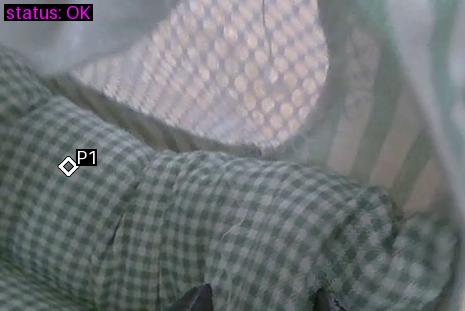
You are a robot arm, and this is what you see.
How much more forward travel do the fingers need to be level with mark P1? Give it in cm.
6.4 centimetres
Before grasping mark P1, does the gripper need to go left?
yes
